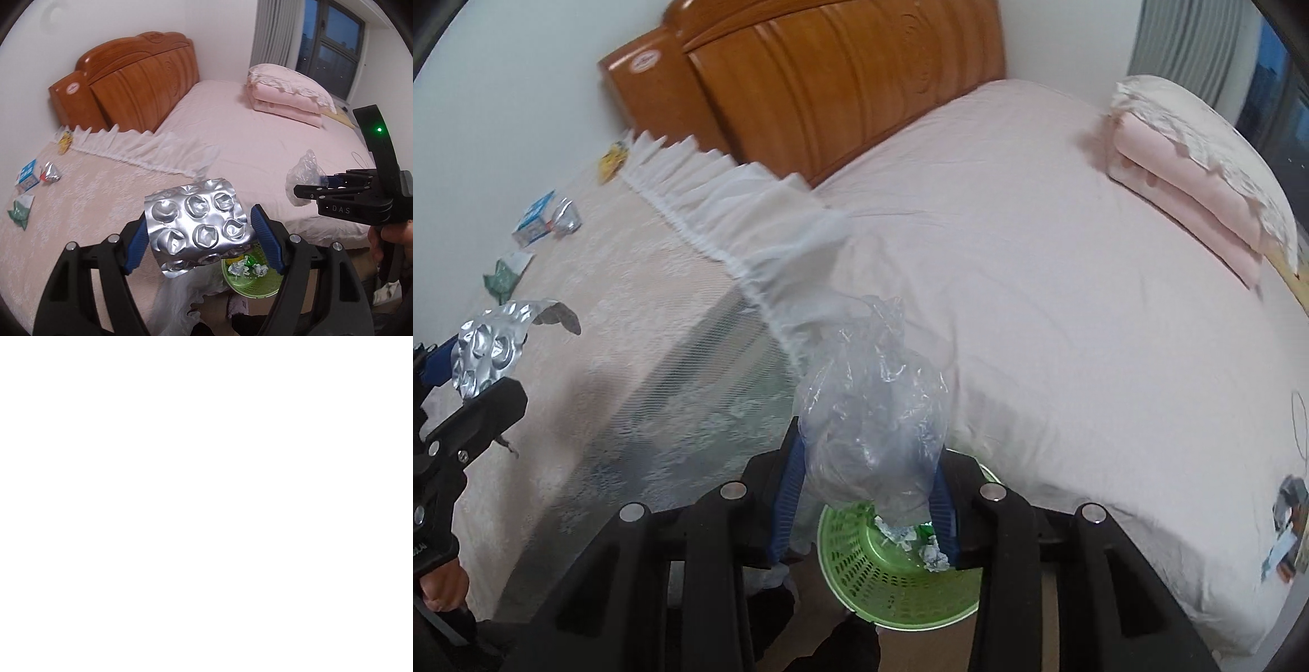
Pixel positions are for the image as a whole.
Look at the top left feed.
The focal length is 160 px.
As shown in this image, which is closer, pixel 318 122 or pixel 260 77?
pixel 260 77

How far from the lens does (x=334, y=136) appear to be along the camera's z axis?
1014 millimetres

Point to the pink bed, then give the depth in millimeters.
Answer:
[257, 154], 798 millimeters

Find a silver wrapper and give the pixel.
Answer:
(51, 173)

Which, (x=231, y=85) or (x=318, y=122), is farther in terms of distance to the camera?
(x=231, y=85)

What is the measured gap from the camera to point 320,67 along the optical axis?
148.4 cm

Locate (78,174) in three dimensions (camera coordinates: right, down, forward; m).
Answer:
(-0.294, 0.014, 0.286)

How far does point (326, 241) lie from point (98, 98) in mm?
1238

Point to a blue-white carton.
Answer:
[26, 176]

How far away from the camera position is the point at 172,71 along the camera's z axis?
0.95m

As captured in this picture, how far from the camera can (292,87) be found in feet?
3.00

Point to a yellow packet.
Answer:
[64,138]

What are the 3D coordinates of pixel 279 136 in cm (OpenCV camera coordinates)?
(48.6, -20.1, 92.2)

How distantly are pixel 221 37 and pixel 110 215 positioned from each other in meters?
1.75

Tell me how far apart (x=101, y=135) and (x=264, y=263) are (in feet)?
2.63

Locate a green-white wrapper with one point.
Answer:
[20, 209]

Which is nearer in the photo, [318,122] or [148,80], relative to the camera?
[148,80]

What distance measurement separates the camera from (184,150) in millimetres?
317

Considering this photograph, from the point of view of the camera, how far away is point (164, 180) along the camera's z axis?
27.8 cm

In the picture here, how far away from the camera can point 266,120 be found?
3.440 feet

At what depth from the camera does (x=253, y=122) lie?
100.9cm

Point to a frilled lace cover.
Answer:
[78, 206]

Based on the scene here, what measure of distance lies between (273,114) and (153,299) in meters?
1.30
